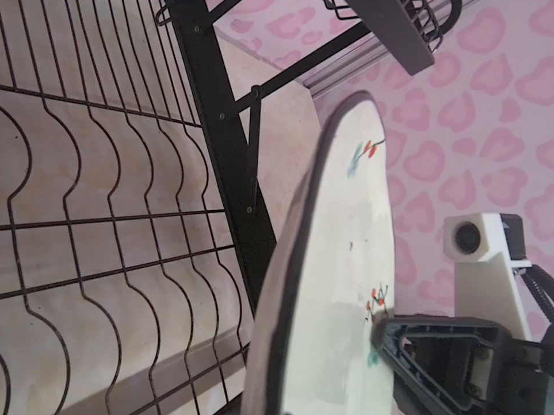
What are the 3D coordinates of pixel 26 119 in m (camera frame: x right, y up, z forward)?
(-0.180, 0.059, 0.269)

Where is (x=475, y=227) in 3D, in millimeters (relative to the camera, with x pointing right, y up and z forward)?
(134, -13, 270)

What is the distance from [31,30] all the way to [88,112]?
0.228 ft

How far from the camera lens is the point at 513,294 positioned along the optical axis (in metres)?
0.250

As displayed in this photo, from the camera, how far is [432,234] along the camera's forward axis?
735mm

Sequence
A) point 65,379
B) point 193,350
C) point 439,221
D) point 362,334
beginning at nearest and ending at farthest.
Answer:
point 362,334 → point 65,379 → point 193,350 → point 439,221

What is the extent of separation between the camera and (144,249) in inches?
12.58

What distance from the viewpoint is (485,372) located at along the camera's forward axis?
22.4 centimetres

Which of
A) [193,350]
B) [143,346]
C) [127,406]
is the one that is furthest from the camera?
[193,350]

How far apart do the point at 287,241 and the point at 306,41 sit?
67.6cm

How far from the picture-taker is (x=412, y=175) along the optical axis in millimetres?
755

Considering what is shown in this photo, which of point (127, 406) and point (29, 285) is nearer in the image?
point (29, 285)

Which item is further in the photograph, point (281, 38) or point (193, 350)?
point (281, 38)

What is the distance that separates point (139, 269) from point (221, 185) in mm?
130

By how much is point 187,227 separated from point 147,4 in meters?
0.253

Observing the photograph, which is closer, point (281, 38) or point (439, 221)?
point (281, 38)

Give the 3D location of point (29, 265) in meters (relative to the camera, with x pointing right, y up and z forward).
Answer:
(-0.162, -0.035, 0.242)

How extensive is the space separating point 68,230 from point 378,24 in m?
0.234

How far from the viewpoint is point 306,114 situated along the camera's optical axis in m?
0.743

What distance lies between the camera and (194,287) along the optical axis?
357 millimetres

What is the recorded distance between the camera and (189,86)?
17.99 inches

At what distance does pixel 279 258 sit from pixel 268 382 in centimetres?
2.7

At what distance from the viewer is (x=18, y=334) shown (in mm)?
226
